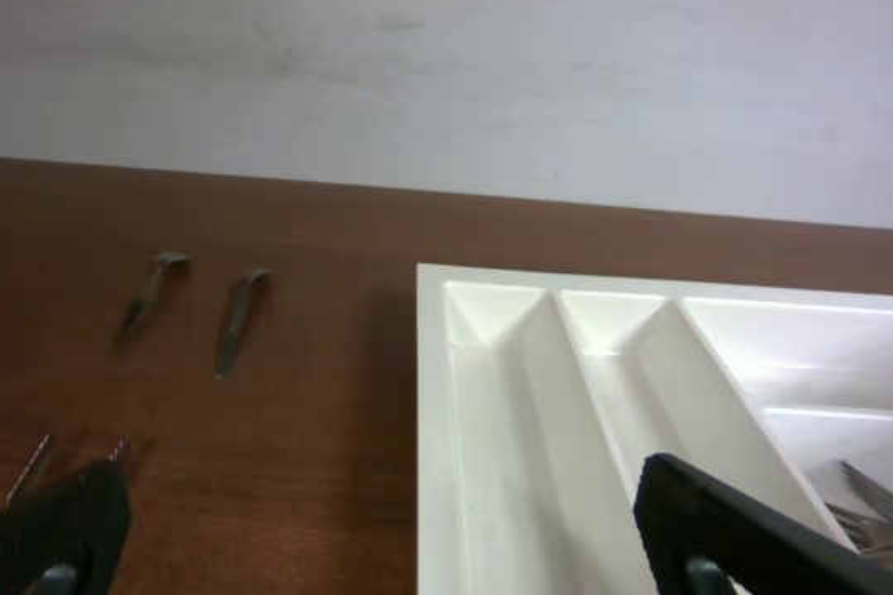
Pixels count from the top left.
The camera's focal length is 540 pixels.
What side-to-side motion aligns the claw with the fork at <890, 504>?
Right 10.6in
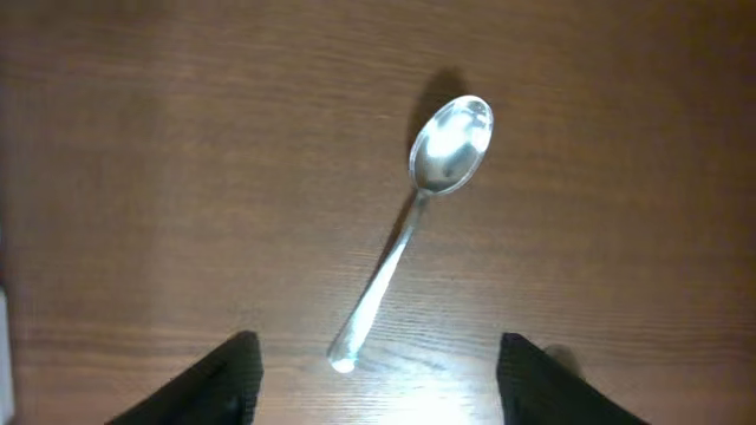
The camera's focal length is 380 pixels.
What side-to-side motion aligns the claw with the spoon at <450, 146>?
Right 1.8in
